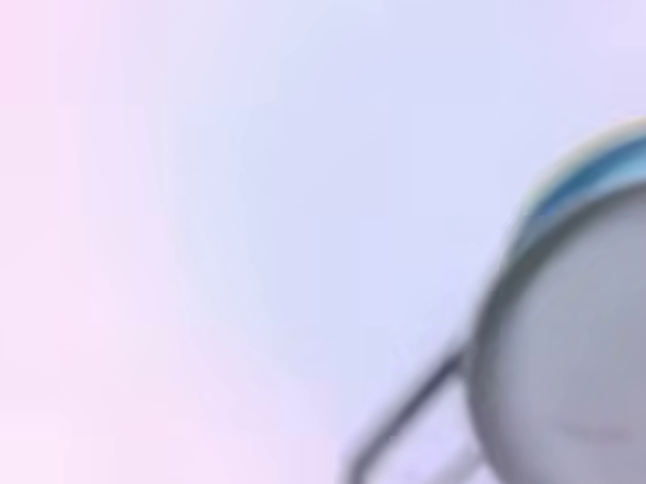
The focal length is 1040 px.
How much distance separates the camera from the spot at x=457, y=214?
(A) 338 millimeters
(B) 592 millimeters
B

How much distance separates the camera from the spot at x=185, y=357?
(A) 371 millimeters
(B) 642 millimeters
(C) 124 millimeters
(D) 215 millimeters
B

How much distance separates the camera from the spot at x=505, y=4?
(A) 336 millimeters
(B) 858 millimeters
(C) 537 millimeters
C

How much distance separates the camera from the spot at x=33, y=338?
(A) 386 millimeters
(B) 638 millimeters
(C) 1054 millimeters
B

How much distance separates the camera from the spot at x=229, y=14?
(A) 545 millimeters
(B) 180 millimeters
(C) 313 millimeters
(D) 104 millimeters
A

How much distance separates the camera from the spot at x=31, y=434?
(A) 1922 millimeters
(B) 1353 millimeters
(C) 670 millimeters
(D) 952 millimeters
C

